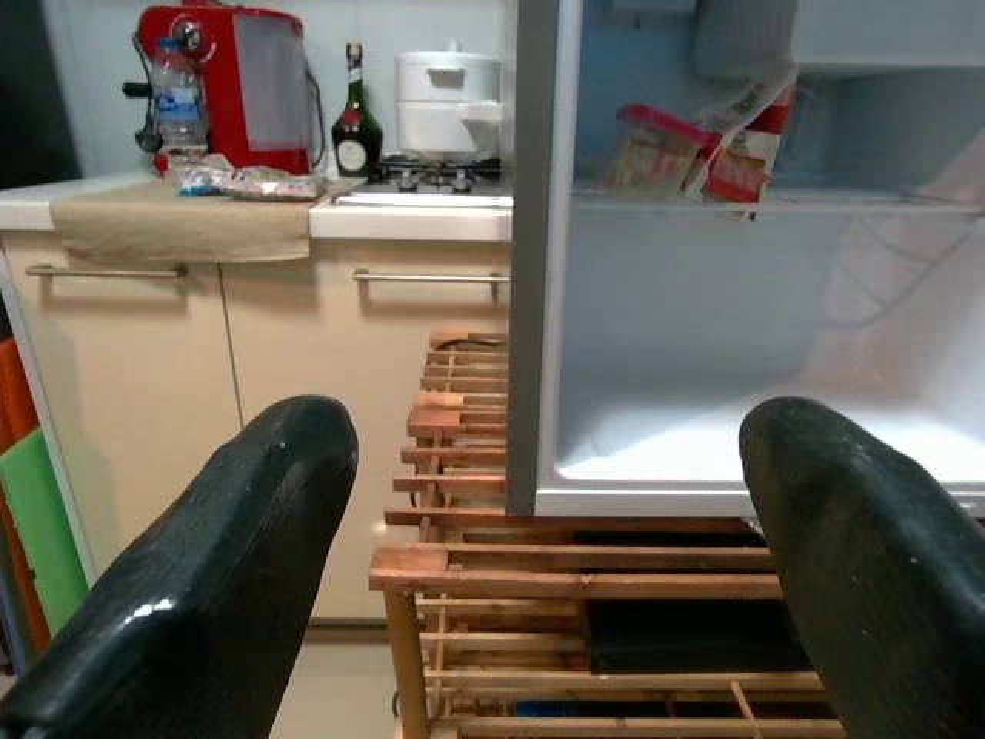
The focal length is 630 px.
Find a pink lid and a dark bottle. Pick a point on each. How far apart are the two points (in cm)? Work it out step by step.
Pink lid: at (637, 114), depth: about 45.6 cm
Dark bottle: at (357, 134), depth: about 114.6 cm
Offset across the image: about 43.2 cm
Depth offset = 114.6 - 45.6 = 69.0 cm
Total distance = sqrt(offset across the image^2 + depth offset^2) = sqrt(43.2^2 + 69.0^2) = 81.4 cm
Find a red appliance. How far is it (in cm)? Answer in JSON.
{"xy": [243, 50], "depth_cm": 101.0}
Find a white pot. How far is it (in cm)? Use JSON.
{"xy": [450, 111], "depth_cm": 101.5}
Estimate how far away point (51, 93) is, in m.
1.141
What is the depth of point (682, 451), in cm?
50.2
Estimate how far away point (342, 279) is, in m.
0.840
